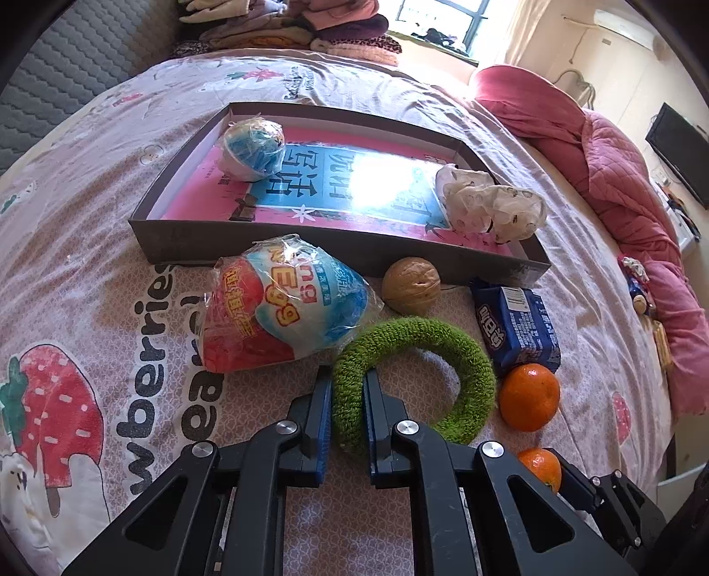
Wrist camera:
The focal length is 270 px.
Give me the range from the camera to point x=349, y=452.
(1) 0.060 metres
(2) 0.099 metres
(2)

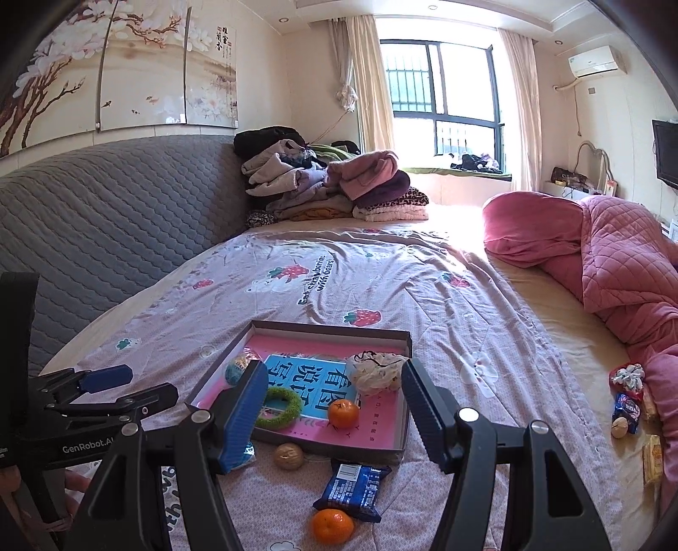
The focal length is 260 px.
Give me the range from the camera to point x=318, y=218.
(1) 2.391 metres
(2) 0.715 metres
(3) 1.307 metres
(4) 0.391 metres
(3)

